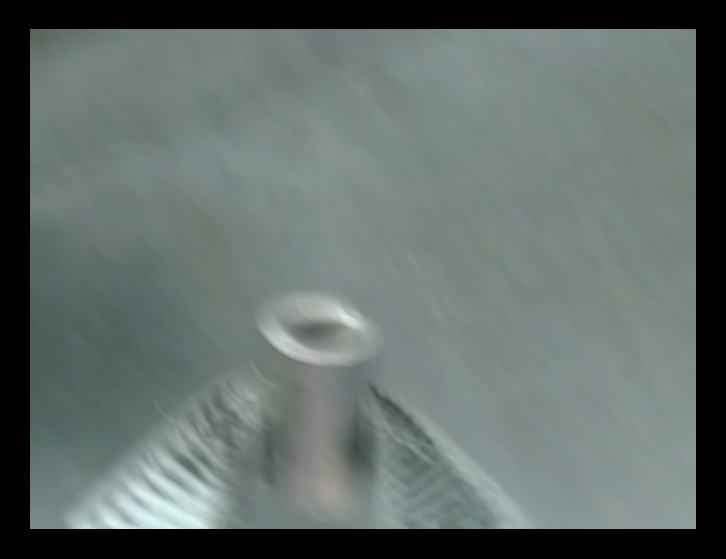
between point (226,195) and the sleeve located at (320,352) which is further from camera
point (226,195)
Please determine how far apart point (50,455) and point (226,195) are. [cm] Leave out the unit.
11.9
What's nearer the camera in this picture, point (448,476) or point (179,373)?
point (448,476)
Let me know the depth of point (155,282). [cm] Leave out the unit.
24.3
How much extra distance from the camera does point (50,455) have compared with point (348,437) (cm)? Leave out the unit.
11.0
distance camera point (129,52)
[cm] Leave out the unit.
25.3
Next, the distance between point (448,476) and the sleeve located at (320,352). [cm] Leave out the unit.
3.1
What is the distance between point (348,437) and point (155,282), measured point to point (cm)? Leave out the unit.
14.5
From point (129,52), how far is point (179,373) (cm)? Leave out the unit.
12.9
